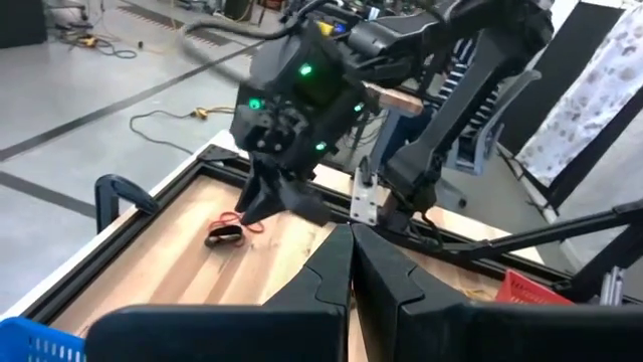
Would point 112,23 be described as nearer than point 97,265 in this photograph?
No

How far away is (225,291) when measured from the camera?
1.361 ft

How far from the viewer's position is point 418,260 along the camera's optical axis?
1.886 ft

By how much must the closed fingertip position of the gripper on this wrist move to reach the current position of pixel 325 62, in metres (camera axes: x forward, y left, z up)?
(0.188, 0.009, 0.130)

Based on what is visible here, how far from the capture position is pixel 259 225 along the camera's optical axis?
531 mm

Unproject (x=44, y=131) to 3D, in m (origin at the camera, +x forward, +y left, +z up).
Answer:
(1.895, 1.642, 0.309)

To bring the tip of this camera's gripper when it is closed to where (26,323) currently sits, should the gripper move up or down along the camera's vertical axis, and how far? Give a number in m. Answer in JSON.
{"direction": "down", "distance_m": 0.097}

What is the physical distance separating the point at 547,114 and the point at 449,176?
1356 millimetres

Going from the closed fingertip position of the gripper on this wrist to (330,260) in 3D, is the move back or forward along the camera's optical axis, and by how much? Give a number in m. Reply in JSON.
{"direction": "back", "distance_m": 0.033}

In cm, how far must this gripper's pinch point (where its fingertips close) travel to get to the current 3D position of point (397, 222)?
49.1

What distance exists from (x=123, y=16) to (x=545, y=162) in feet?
16.73

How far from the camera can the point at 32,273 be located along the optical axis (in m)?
1.20

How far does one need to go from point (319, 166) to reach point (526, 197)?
3.15m

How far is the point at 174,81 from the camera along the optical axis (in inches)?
116.96

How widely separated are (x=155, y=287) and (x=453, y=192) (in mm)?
2718

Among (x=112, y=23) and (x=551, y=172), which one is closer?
(x=551, y=172)

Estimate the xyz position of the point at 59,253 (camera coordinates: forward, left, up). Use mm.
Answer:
(1295, 1061, -282)

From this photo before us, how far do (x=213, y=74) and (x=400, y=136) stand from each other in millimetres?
2485

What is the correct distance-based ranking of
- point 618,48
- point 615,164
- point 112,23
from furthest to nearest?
point 112,23 → point 618,48 → point 615,164

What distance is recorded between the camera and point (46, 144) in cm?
181.3

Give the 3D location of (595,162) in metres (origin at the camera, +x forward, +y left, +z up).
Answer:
(2.697, -2.277, 0.179)

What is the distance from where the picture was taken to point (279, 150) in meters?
0.33

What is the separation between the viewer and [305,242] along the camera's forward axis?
20.86 inches

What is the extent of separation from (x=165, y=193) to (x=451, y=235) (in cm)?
52.1

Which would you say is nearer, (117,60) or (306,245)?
(306,245)

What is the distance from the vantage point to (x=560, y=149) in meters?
3.03

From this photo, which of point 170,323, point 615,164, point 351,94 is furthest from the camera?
point 615,164
